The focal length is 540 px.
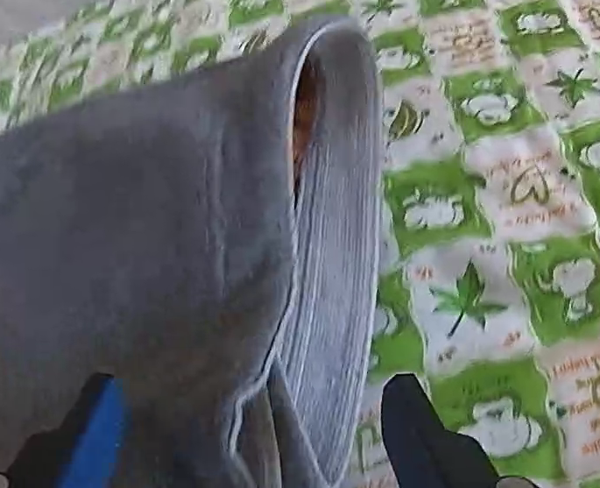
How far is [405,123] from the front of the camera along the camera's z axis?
0.771 feet

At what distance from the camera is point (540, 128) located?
0.681 feet

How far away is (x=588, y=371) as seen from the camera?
0.499ft

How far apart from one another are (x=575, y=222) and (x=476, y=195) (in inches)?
1.64

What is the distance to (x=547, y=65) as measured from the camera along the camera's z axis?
0.734ft

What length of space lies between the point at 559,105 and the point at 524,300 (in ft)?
0.304

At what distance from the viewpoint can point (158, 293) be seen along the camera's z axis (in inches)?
6.46

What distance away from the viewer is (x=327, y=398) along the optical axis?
0.159 m

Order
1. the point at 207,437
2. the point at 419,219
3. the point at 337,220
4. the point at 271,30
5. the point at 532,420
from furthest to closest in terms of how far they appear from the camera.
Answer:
the point at 271,30 > the point at 419,219 > the point at 337,220 > the point at 532,420 > the point at 207,437

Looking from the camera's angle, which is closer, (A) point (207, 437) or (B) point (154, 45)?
(A) point (207, 437)

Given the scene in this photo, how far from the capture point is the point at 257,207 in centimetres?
16.0

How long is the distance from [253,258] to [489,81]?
0.150m

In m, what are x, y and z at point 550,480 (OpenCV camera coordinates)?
(0.076, 0.070, 0.138)

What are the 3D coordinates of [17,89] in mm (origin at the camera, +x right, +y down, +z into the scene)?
(-248, -138, 417)

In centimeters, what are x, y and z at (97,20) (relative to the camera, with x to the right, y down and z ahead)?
(-16.7, -18.9, 40.2)

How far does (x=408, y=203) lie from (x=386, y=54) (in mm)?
94

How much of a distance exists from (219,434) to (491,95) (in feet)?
0.606

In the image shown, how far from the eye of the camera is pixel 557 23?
0.774 feet

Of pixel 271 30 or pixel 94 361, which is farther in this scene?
pixel 271 30

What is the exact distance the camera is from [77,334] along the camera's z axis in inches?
6.60

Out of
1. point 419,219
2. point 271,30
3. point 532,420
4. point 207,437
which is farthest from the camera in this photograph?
point 271,30

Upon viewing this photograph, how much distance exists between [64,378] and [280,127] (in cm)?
10.7

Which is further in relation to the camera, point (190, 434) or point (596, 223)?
point (596, 223)
